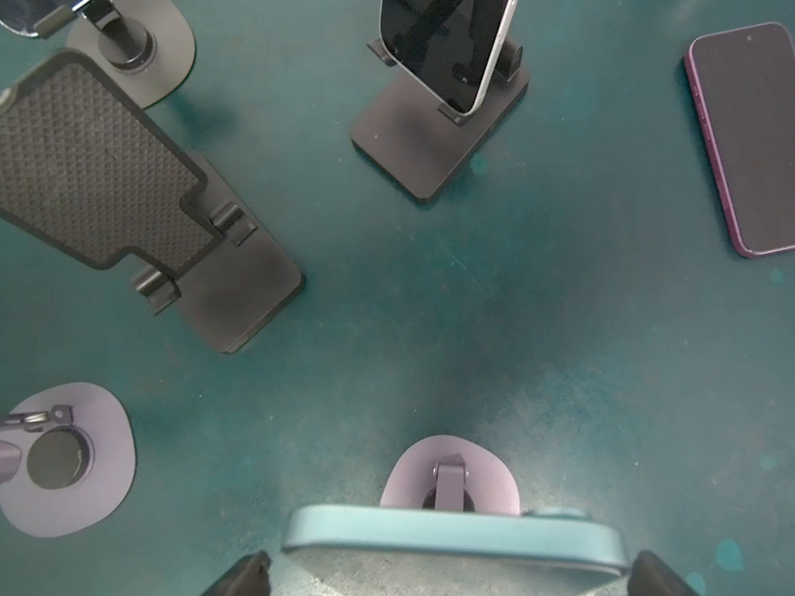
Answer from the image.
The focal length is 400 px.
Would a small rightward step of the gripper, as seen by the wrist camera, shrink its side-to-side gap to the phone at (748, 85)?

Yes

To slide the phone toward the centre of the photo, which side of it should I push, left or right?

Right

